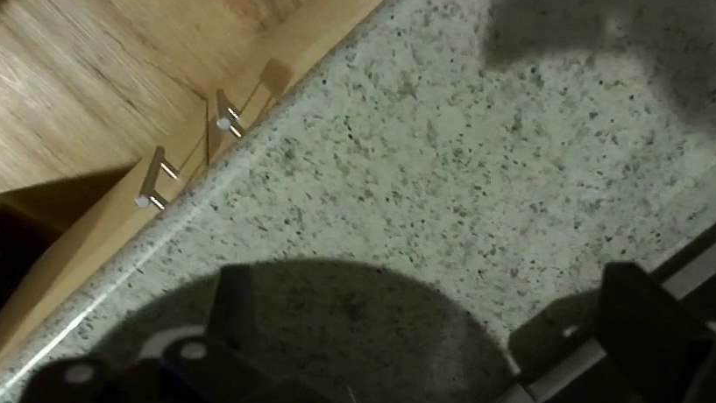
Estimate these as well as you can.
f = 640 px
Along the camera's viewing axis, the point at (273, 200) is 0.359 m out.
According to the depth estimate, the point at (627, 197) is 0.413 m from the camera.
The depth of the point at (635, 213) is 0.418 m.
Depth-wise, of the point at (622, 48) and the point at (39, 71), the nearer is the point at (622, 48).
